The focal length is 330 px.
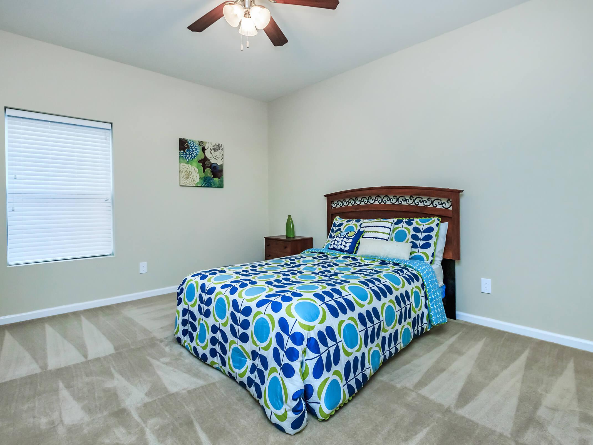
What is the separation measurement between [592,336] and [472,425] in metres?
1.48

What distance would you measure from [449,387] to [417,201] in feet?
5.68

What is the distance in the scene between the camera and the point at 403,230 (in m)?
3.00

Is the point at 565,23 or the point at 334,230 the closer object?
the point at 565,23

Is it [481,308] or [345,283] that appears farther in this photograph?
[481,308]

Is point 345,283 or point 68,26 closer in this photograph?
point 345,283

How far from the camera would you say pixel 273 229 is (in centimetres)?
484

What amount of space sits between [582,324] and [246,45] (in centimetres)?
352

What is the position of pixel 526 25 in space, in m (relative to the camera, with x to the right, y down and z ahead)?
(1.74, -1.49, 2.54)

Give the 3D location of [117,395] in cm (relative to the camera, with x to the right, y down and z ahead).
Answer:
(-97, 94, 180)

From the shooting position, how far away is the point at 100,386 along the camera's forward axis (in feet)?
6.20

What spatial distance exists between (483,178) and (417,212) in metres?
0.61

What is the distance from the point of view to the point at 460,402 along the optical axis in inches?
67.8

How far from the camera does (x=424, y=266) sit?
264 centimetres

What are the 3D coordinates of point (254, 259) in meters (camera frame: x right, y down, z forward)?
(-0.60, 0.53, 4.78)

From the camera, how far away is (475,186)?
285 centimetres

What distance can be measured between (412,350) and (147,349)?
6.12 ft

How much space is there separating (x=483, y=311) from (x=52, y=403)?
3.08 m

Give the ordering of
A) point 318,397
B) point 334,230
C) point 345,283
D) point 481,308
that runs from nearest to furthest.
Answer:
point 318,397
point 345,283
point 481,308
point 334,230

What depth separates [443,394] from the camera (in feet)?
5.88

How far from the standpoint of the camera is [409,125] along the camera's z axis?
10.7ft

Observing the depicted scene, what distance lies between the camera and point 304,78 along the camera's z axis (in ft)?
13.0

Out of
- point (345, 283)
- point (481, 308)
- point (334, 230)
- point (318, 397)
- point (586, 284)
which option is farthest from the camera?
point (334, 230)
